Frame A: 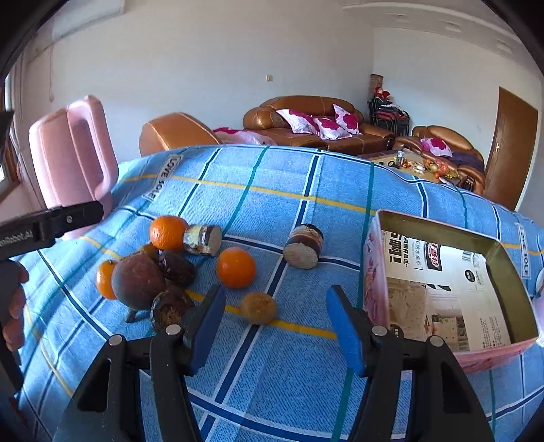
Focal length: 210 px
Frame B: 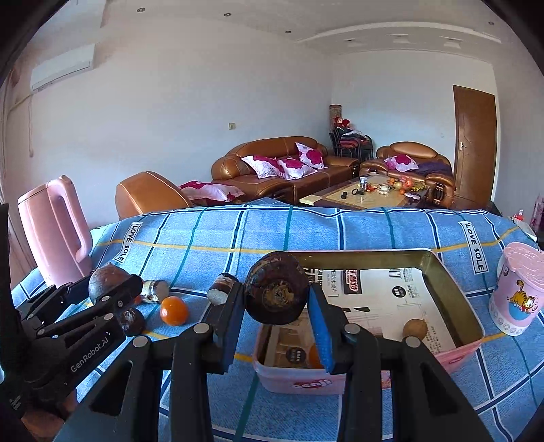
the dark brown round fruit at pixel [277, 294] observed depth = 11.2 cm
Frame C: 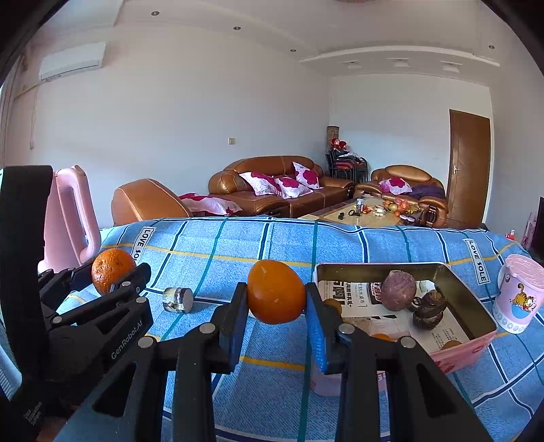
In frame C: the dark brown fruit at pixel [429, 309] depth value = 17.8 cm
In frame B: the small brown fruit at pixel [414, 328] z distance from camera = 15.1 cm
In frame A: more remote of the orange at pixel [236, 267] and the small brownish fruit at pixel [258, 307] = The orange
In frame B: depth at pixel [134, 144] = 169.0 cm
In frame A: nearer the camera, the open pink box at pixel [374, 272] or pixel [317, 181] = The open pink box at pixel [374, 272]
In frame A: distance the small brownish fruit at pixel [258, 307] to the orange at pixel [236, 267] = 4.1 cm
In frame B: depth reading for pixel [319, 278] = 25.5 cm
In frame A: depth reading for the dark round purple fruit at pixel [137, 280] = 13.3 cm
